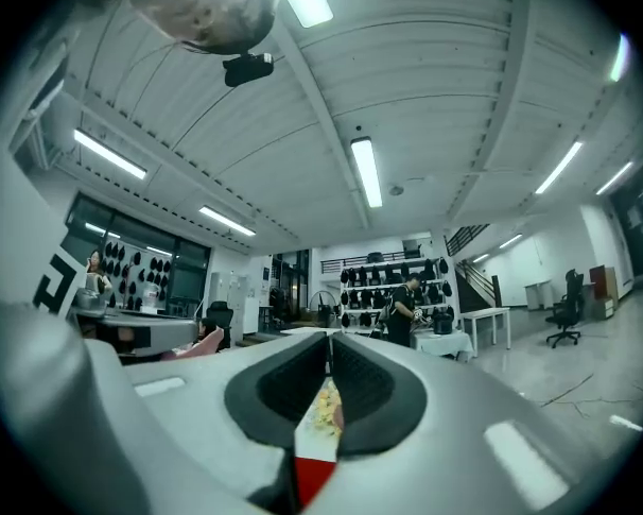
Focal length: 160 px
How far is the point at x=377, y=224 beyond the point at x=223, y=140 as seen from the camera?
~213cm

How far would I have to move to get from the point at x=322, y=149 to the point at x=223, y=140 in a straight line?
~119cm

Depth check: which is nearer the camera, the point at x=384, y=113 or the point at x=273, y=206?
the point at x=384, y=113

I'd like the distance from the camera to the point at x=322, y=149.
~171cm

What is the true 3D distance from the point at x=384, y=113 to the point at x=377, y=224?
~258cm

From the viewpoint of this shot, is the point at x=430, y=155 under 400cm away? Write 1 for yes and 0 for no.
1

What distance separates the point at x=371, y=320 from the camera?
~273cm

